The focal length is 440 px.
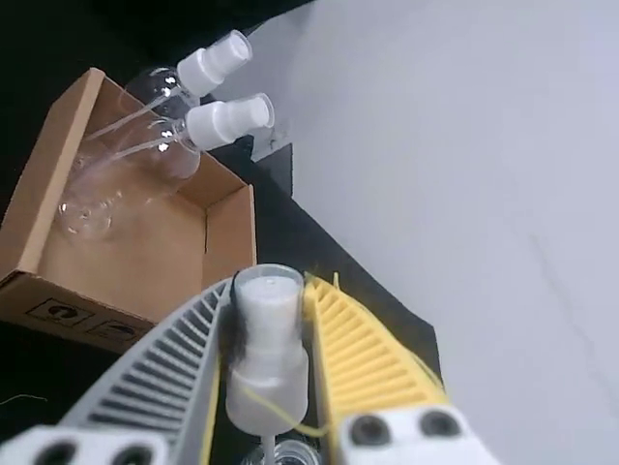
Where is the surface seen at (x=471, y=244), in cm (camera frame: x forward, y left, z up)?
(87.8, -34.3, -3.7)

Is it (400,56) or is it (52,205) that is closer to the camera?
(52,205)

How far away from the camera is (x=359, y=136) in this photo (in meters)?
1.254

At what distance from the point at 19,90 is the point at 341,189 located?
0.973 m

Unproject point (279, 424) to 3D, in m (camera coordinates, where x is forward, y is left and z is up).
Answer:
(0.126, 0.006, -0.057)

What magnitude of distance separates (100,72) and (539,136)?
0.861 metres

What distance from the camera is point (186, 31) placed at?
0.606 m

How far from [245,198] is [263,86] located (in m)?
1.486

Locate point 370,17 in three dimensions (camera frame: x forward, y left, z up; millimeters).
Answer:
(1490, -241, 701)

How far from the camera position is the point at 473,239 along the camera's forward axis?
879 millimetres

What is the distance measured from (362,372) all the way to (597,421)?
27.47 inches

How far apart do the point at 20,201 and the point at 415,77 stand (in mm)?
1149

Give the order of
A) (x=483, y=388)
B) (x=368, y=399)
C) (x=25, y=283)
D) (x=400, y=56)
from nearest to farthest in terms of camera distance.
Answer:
(x=368, y=399), (x=25, y=283), (x=483, y=388), (x=400, y=56)

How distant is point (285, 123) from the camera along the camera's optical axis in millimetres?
1535

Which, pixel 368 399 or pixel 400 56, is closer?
pixel 368 399

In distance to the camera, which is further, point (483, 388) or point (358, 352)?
point (483, 388)

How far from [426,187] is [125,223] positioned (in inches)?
32.25

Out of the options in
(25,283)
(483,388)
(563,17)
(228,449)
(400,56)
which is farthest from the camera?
(400,56)

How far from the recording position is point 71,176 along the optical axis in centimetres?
28.2

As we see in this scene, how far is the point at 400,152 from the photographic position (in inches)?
43.98

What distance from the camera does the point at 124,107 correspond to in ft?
0.926

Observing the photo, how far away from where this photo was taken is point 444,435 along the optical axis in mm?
76

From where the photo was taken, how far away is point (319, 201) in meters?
1.260
